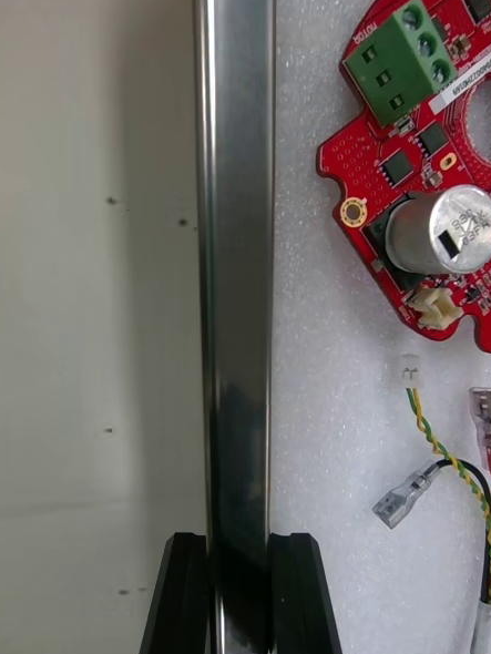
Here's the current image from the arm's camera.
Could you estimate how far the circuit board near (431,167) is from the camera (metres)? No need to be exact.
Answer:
roughly 0.13 metres
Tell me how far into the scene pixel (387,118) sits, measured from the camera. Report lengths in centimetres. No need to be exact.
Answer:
roughly 12 centimetres
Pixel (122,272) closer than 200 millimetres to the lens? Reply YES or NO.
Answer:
YES
